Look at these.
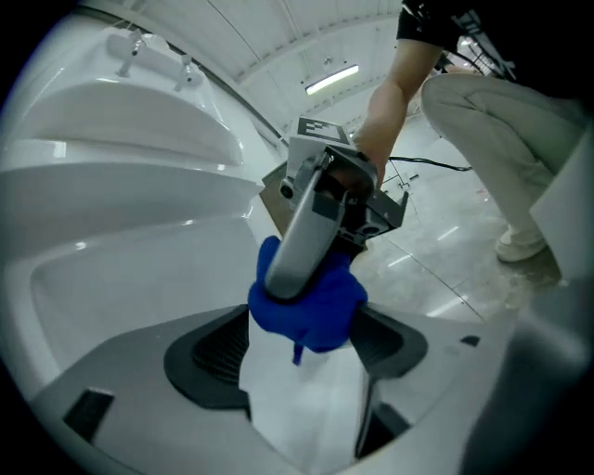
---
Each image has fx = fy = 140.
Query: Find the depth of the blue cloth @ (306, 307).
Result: 80 millimeters
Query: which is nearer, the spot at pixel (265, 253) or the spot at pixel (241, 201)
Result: The spot at pixel (265, 253)
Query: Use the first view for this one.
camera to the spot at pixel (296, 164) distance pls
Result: 141 millimeters
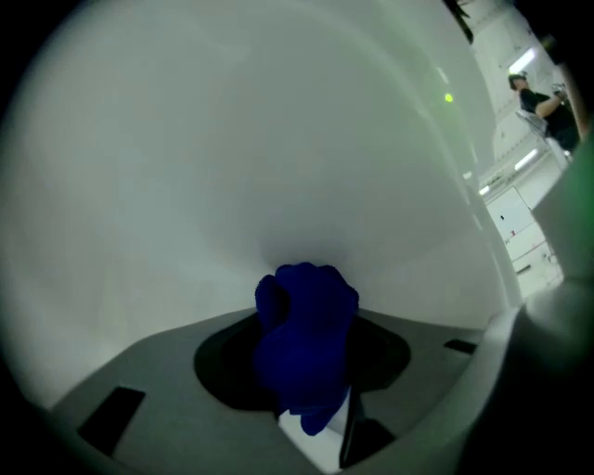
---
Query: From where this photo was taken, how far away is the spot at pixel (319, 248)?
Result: 104 millimeters
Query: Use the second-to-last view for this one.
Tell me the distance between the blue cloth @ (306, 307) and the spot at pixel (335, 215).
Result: 60 millimeters
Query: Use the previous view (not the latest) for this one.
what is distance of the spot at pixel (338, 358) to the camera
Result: 217 millimeters
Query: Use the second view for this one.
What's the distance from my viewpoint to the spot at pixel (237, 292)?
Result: 110 millimeters
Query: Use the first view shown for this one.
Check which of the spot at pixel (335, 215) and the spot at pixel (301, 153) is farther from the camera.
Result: The spot at pixel (301, 153)
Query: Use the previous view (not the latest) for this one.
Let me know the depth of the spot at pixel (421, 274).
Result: 353 millimeters
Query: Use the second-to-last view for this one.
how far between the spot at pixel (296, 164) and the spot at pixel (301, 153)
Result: 18 millimeters
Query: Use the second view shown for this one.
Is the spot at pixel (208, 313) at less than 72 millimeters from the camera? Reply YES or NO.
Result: NO
